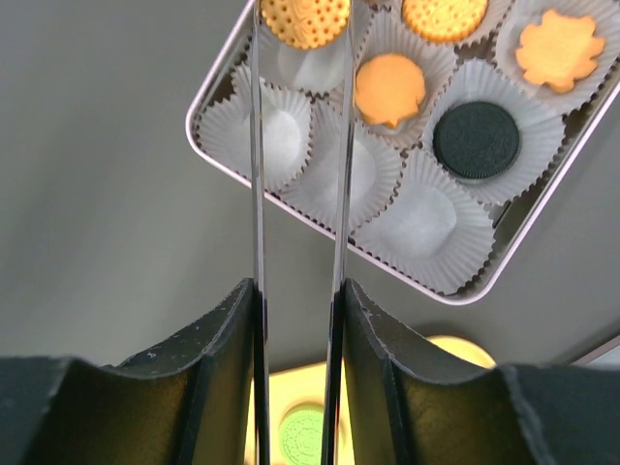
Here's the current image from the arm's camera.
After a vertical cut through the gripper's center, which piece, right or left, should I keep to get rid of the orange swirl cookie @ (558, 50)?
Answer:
Left.
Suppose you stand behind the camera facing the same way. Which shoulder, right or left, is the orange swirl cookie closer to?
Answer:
Right.
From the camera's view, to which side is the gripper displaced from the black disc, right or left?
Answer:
Left.
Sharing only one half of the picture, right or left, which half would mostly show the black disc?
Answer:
Right.
